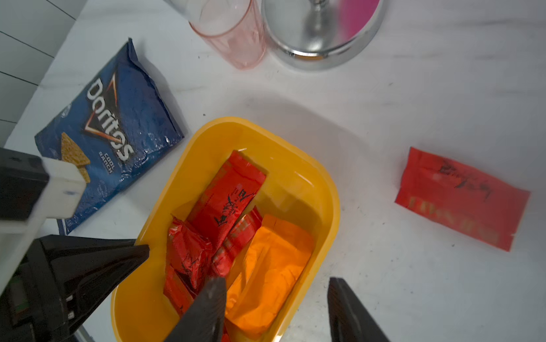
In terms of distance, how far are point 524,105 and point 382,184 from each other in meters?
0.152

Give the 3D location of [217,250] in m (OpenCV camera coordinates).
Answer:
(-0.063, 0.086, 0.261)

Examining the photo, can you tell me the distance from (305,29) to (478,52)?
18.7cm

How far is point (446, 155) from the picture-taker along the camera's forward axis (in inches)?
8.75

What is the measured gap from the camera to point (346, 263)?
237 mm

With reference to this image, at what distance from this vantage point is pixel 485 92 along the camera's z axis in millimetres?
220

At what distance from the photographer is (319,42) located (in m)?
0.251

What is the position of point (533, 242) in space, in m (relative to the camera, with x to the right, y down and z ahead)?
(0.238, 0.061, 0.197)

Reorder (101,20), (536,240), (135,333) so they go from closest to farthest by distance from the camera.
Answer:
(536,240) → (135,333) → (101,20)

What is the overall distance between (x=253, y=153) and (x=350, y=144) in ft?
0.377

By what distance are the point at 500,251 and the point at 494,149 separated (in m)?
0.092

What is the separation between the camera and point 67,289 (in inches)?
6.87

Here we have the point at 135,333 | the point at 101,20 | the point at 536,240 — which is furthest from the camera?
the point at 101,20

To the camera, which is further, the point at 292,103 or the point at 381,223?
the point at 292,103

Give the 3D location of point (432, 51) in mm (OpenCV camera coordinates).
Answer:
(178, -124, 237)

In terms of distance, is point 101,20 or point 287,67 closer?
point 287,67

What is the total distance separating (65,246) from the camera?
0.186m

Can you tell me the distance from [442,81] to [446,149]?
0.070 metres

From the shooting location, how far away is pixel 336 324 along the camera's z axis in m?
0.085

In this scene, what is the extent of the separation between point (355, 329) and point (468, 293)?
22.1cm

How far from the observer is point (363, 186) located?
0.241 metres

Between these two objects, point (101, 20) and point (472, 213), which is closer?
point (472, 213)

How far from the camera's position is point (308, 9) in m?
0.256
